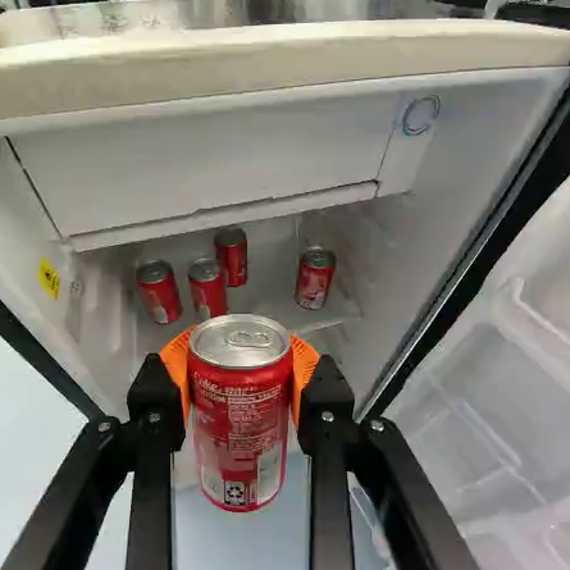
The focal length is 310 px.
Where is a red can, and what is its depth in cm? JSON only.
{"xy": [238, 361], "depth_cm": 14.6}
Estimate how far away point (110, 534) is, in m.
0.605
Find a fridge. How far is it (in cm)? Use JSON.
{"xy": [457, 156], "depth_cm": 29.9}
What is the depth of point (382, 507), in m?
0.109
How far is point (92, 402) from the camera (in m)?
0.335
